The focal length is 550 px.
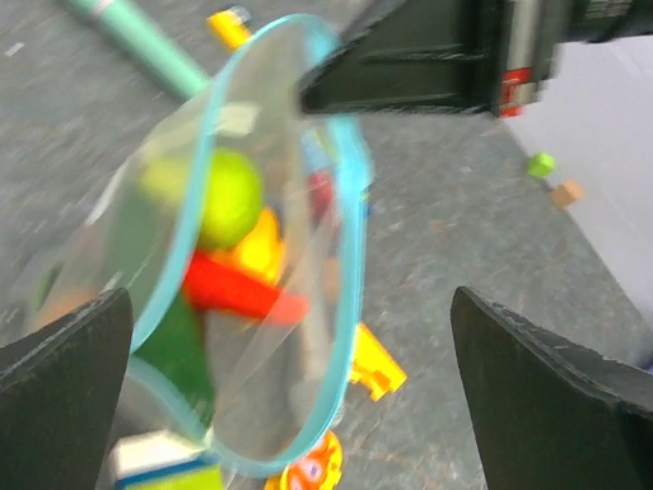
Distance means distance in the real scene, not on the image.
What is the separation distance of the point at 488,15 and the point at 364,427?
1.169 feet

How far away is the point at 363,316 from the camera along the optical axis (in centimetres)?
53.1

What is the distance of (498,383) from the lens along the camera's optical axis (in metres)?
0.117

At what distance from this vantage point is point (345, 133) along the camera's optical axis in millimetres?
260

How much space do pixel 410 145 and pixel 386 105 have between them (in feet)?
1.520

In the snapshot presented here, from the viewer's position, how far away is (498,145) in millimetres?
789

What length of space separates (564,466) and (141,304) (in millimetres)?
163

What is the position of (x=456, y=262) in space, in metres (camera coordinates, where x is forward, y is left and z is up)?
(0.628, -0.145, -0.020)

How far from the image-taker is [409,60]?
0.234 meters

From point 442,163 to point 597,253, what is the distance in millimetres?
259

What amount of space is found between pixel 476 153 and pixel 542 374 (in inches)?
27.34

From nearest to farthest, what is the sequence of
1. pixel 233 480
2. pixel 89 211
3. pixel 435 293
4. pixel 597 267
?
pixel 233 480
pixel 89 211
pixel 435 293
pixel 597 267

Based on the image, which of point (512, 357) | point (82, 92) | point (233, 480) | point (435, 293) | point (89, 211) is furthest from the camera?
point (435, 293)

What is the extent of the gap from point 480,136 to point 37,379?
759 millimetres

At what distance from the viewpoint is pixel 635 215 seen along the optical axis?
2.490 feet

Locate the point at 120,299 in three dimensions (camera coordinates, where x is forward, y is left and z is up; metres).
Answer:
(0.136, 0.052, -0.014)

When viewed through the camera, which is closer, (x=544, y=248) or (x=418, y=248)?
(x=418, y=248)

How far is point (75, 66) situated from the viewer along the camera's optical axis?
1.688ft

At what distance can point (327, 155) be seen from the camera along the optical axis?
267 millimetres

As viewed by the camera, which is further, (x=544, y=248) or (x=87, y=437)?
(x=544, y=248)

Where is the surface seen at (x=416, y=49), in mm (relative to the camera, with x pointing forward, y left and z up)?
(232, -38, 83)

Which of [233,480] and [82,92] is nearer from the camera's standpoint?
[233,480]

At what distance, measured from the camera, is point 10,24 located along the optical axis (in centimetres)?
50.3
